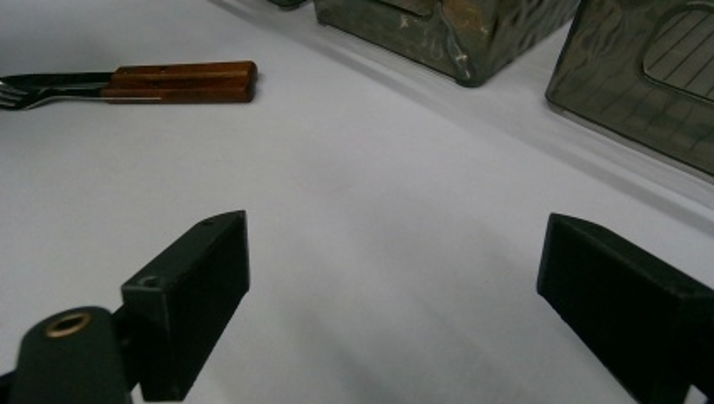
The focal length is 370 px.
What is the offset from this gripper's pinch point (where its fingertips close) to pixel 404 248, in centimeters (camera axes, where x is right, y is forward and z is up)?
(1.1, 3.6, -1.2)

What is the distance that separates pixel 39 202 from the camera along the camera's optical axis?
0.600 ft

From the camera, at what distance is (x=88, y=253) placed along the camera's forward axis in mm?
160

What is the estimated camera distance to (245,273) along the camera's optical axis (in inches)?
3.40

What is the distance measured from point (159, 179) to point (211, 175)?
28mm

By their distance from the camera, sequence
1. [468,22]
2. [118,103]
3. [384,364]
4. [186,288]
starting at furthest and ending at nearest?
[118,103], [468,22], [384,364], [186,288]

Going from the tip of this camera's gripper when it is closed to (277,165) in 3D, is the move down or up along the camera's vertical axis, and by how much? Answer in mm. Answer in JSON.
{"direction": "up", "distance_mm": 25}

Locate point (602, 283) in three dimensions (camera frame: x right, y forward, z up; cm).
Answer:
(5.0, 7.5, -1.7)

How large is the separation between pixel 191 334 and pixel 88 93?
24.2 cm

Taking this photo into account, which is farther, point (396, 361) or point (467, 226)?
point (467, 226)

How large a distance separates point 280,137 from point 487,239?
0.390 feet

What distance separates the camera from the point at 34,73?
0.270 meters

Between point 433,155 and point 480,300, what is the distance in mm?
77

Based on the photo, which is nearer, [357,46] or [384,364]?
[384,364]

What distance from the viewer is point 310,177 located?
17.8cm

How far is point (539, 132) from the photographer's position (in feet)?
0.610

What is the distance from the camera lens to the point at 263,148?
0.638ft

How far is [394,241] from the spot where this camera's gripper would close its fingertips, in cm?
4.1

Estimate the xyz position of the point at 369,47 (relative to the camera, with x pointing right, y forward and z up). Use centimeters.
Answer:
(0.9, 25.1, 10.6)

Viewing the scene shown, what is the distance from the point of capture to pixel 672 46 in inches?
5.61

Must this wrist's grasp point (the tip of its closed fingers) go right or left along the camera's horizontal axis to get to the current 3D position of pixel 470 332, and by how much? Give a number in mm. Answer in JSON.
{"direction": "right", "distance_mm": 30}

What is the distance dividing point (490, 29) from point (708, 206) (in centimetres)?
12.5

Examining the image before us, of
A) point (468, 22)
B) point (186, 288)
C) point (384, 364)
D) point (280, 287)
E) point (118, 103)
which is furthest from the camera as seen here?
point (118, 103)

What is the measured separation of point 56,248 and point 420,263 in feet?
0.528

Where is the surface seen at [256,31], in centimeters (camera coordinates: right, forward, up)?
(-7.8, 28.5, 13.4)

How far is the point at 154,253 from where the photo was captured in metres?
0.157

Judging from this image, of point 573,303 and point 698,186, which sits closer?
point 573,303
